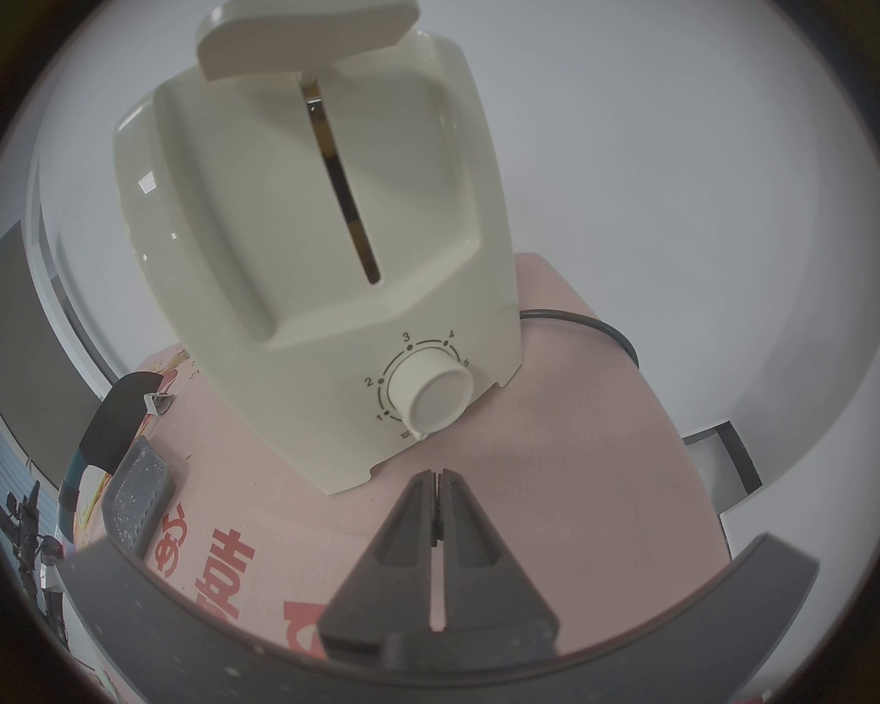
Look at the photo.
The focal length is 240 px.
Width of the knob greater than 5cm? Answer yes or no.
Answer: no
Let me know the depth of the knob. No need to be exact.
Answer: The camera is 8cm from the knob.
